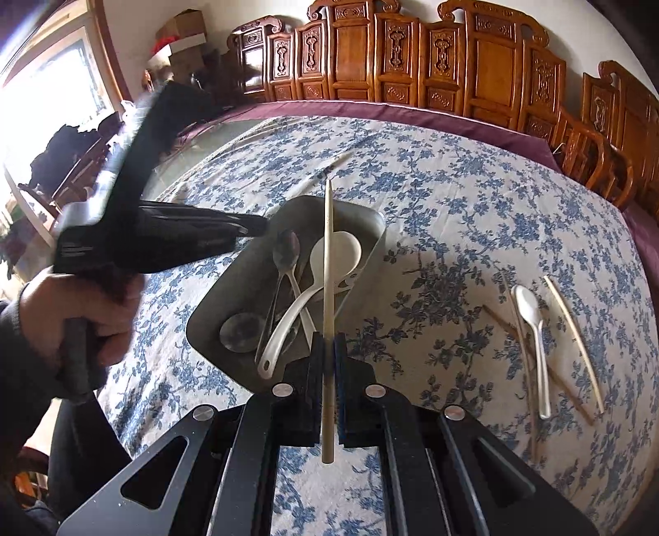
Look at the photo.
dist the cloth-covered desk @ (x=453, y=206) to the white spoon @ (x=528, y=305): 18.2 cm
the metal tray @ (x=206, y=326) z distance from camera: 22.6 cm
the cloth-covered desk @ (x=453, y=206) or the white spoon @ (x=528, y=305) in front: The white spoon
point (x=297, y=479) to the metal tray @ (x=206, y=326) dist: 16.6 cm
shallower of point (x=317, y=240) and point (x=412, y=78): Point (x=317, y=240)
